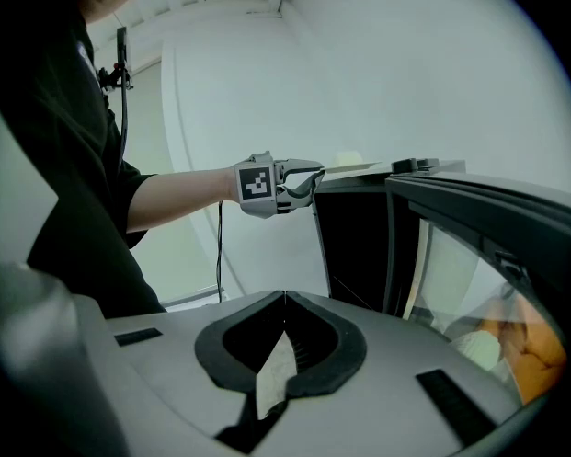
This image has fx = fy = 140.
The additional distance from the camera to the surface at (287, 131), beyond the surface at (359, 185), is 45.1cm.
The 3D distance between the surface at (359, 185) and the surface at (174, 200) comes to 34.1cm.
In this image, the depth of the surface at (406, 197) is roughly 10.1cm.
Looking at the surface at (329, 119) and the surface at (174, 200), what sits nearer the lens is the surface at (174, 200).
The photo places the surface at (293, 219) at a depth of 82.9cm.
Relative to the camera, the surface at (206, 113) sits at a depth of 58.7cm.
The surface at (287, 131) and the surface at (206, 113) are 48.6cm apart.
